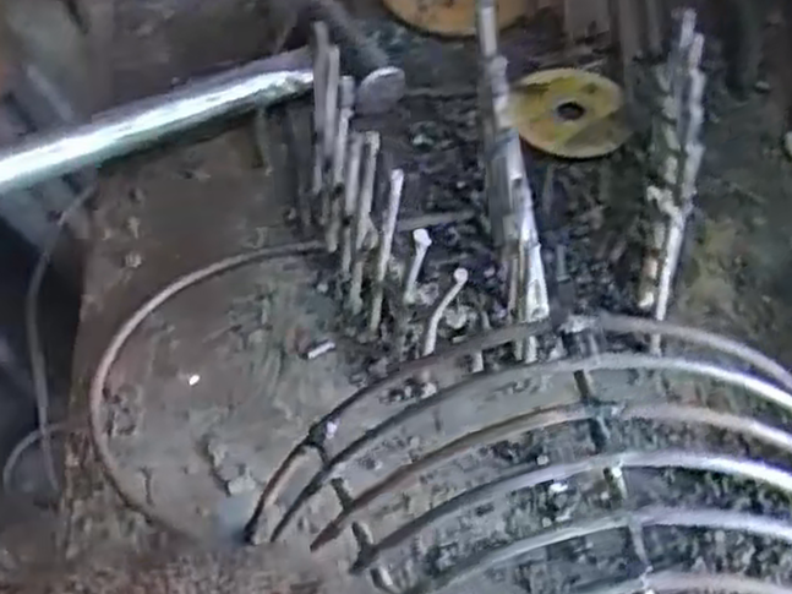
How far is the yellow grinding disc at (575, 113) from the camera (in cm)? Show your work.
Opposite edges: (510, 116), (626, 116)
True span: about 6.4 cm
Apparent span = 626 - 510 = 116 px
Focal length: about 960 px
Depth = focal length * true span / apparent span = 960 * 6.4 / 116 = 53.0 cm
